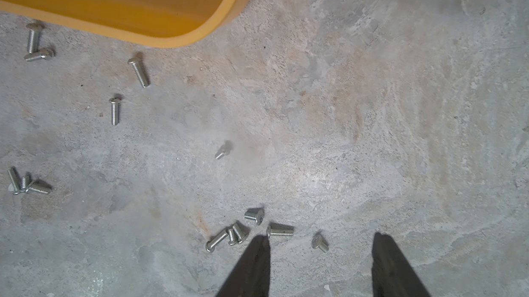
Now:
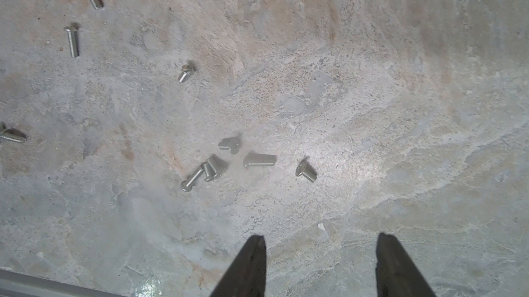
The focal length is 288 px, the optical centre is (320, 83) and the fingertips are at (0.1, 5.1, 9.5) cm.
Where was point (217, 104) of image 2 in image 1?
[247, 179]
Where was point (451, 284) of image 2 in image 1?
out of view
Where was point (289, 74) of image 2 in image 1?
[315, 162]
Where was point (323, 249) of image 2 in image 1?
out of view
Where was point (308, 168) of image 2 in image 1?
[322, 239]
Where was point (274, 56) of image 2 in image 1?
[303, 146]
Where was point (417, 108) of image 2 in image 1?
[418, 201]
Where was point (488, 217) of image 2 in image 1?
[464, 289]
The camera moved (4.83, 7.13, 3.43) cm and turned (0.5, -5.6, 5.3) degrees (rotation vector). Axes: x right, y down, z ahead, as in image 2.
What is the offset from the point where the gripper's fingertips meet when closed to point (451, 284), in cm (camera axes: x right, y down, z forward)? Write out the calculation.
Same point in image 1: out of view, so can't triangulate
Depth by eye: about 22.4 cm
Right of the camera: about 10.3 cm
Down from the camera: about 14.5 cm
Offset = (right, down, depth) - fingertips = (10.3, 14.5, 22.4) - (0.1, 5.1, 9.5) = (10.2, 9.4, 12.9) cm
Between the fingers? no
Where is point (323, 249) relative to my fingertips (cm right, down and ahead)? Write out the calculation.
Same point in image 1: out of view, so can't triangulate
Depth by eye: about 23.4 cm
Right of the camera: about 0.2 cm
Down from the camera: about 12.5 cm
Offset = (right, down, depth) - fingertips = (0.2, 12.5, 23.4) - (0.1, 5.1, 9.5) = (0.1, 7.4, 13.9) cm
Between the fingers? no
